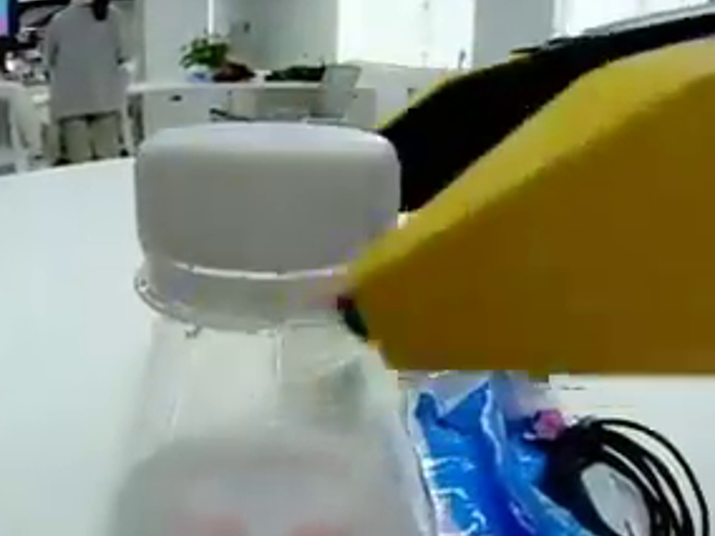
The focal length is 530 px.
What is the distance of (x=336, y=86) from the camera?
11.373 ft

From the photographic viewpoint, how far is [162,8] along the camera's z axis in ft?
17.72

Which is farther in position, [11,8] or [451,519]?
[11,8]

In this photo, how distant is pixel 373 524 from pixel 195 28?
6611mm

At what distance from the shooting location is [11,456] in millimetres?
240

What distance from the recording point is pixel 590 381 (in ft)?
1.25

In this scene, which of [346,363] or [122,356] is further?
[122,356]

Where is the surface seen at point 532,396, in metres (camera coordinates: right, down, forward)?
(0.108, 0.073, 0.304)

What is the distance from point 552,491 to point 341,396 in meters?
0.21

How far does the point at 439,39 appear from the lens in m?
3.76

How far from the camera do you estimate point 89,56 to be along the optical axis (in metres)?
2.38

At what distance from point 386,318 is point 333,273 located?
15 mm

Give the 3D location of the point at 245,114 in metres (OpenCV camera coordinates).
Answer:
(-0.736, -1.075, 3.532)

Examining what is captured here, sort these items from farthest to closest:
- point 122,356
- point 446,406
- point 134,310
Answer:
point 134,310 > point 122,356 > point 446,406

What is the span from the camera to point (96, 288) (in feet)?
1.45

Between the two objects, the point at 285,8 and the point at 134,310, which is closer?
the point at 134,310

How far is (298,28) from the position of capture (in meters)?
5.35

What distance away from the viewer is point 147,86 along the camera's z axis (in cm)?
304.2

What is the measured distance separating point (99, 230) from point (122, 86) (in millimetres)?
2429

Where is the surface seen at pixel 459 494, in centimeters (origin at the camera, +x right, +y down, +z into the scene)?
(5.1, 10.3, 23.0)

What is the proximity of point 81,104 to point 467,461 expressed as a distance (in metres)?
2.85

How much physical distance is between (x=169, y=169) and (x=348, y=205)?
0.80 inches

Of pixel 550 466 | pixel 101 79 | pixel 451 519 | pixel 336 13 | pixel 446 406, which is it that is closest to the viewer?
pixel 451 519
